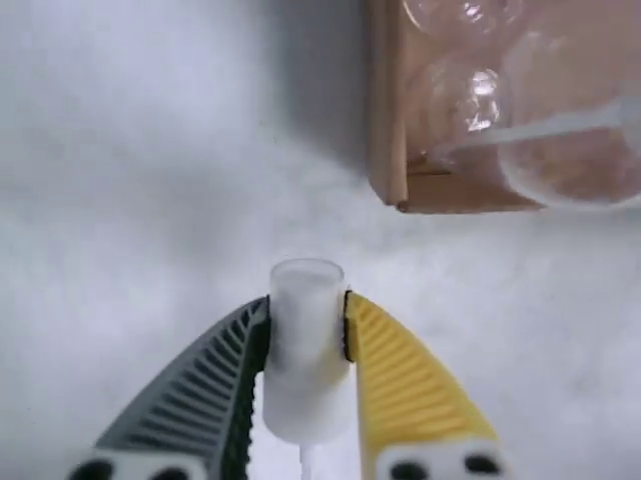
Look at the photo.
### Measure how far the spot at pixel (134, 249) and the spot at pixel (414, 287) are from each other. Measure in centimeters. Round it. Return JSON.
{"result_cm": 12}

### What distance separates the spot at pixel (98, 31) from the camera (centimeters)? Round it. Return JSON.
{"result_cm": 17}

### Checking: how far is the spot at pixel (533, 270) from my camera right now (centimeters)? Round it. Return JSON.
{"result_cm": 19}

### Judging from the image, how far is the spot at pixel (343, 204) from the spot at pixel (98, 31) (centimeters)? Round it. Return JSON.
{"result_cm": 11}

